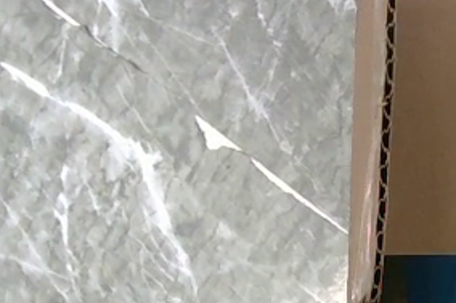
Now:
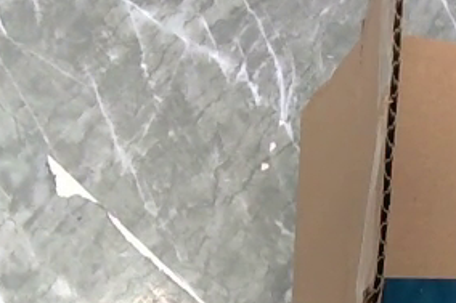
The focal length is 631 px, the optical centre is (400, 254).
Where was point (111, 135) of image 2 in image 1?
[243, 86]
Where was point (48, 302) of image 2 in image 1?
[215, 244]
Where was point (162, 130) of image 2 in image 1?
[285, 73]
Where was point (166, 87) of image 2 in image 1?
[282, 31]
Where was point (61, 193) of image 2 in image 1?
[211, 146]
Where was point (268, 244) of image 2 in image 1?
hidden
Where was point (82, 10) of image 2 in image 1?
out of view
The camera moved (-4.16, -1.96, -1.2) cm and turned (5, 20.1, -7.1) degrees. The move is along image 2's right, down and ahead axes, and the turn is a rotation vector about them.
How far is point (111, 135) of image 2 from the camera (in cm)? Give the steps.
Same point in image 1: (243, 86)
Lens distortion: small
Without the rotation = (243, 86) rotated by (-5, -20.1, 7.1) degrees = (5, 87)
Disparity in x = 5 - 111 = -106 px
Pixels from centre = 5 - 400 = -395 px
Depth = (focal length * move right - pixels from centre * move ahead) / disparity = (631 * (-4.16) - (-395) * (-1.2)) / (-106) = (-2624.96 - 474) / (-106) = -3098.96 / (-106) = 29.2 cm
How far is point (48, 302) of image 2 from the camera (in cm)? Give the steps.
Same point in image 1: (215, 244)
Lens distortion: small
Without the rotation = (215, 244) rotated by (-5, -20.1, 7.1) degrees = (-66, 260)
Disparity in x = -66 - 48 = -114 px
Pixels from centre = -66 - 400 = -466 px
Depth = (focal length * move right - pixels from centre * move ahead) / disparity = (631 * (-4.16) - (-466) * (-1.2)) / (-114) = (-2624.96 - 559.2) / (-114) = -3184.16 / (-114) = 27.9 cm
